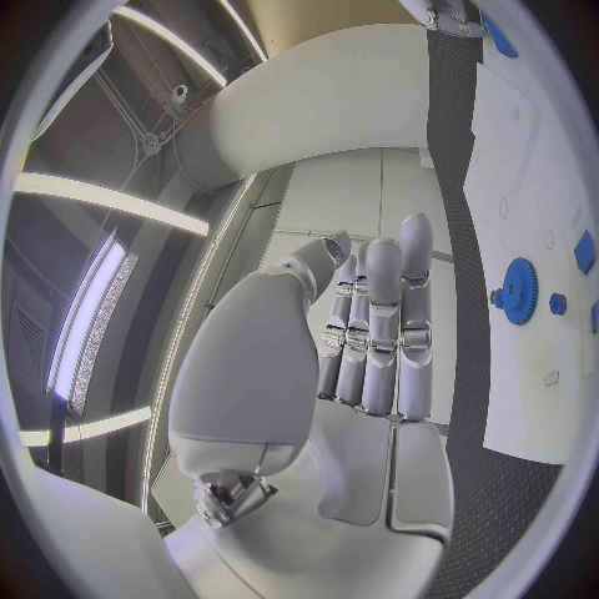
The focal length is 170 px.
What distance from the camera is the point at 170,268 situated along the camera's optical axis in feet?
4.468

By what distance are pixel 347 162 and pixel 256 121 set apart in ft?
2.703

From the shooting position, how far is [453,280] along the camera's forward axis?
82.3 centimetres

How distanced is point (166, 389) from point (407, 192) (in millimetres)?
2309

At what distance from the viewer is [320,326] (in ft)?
3.224

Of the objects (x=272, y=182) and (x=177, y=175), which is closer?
(x=177, y=175)

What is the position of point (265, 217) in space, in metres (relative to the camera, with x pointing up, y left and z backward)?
(0.792, 0.443, -1.892)

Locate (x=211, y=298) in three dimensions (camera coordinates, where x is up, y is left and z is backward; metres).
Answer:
(0.020, 0.946, -1.617)

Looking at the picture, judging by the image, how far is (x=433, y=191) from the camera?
983 millimetres

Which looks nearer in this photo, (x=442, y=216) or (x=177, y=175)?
(x=442, y=216)

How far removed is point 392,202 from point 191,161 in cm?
187.4

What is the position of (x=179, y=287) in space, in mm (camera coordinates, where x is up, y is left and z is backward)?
(98, 1112, -1291)

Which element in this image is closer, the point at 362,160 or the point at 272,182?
the point at 362,160

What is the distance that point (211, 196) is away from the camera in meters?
1.720

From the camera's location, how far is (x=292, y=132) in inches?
42.45

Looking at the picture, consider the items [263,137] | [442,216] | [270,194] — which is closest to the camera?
[442,216]

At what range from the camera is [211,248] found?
5.016ft

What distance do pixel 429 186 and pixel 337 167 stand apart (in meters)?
0.796

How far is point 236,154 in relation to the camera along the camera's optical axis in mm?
1285

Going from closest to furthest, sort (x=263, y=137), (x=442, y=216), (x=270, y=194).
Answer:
(x=442, y=216) → (x=263, y=137) → (x=270, y=194)

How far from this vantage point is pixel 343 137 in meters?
1.031

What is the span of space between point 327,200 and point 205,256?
116.8 centimetres

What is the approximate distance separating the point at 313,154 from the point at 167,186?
1411 mm
